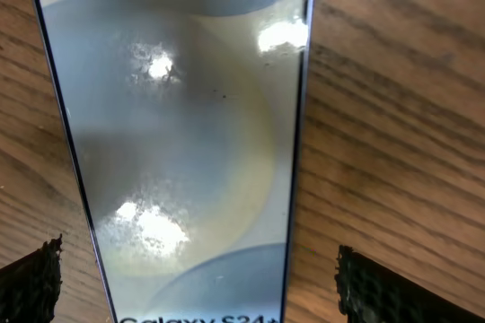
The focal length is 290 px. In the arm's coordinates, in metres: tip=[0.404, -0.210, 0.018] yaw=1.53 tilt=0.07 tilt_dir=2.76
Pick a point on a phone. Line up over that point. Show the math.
Phone: pixel (180, 71)
Spot straight below the gripper: (198, 236)
Gap right in the picture ~ -0.005 m
Gap up in the picture ~ 0.060 m
Picture right, in the arm's axes = (cos(yaw), sin(yaw)) = (cos(1.53), sin(1.53)) = (0.041, 0.999)
Picture up, in the arm's axes = (-sin(yaw), cos(yaw)) = (-0.999, 0.041)
Move = gap right * picture right + gap up * picture up = -0.005 * (0.041, 0.999) + 0.060 * (-0.999, 0.041) = (-0.060, -0.003) m
New position = tip + move = (0.404, -0.210) + (-0.060, -0.003) = (0.344, -0.213) m
Length of the move = sqrt((-0.060)**2 + (-0.003)**2) = 0.060 m
Lined up before moving (within 0.02 m)? 0.060 >= 0.02, so no
